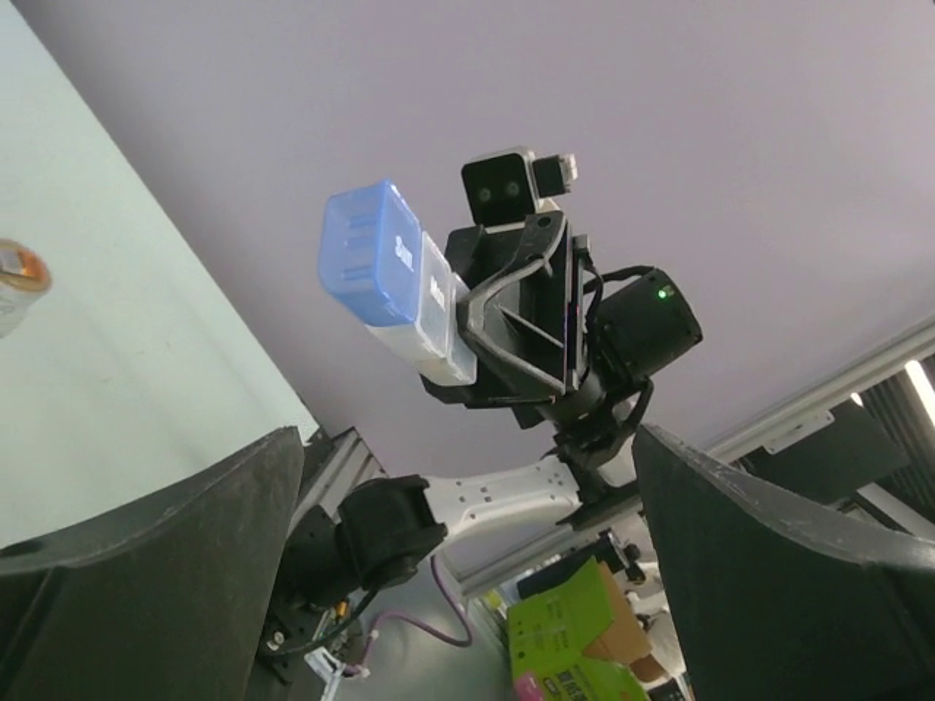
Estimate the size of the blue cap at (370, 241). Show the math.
Real size ~ 4.1 cm
Edge pixels: (370, 187), (370, 324)
Size in pixels = 324 - 187 = 137 px
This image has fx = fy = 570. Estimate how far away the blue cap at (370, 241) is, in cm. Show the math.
Depth = focal length * real size / size in pixels = 570 * 4.1 / 137 = 17.1 cm
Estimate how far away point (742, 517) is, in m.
0.090
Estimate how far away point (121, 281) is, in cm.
56.3
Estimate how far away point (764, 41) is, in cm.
68.7
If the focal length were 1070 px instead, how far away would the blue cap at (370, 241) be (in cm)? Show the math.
Depth = focal length * real size / size in pixels = 1070 * 4.1 / 137 = 32.0 cm
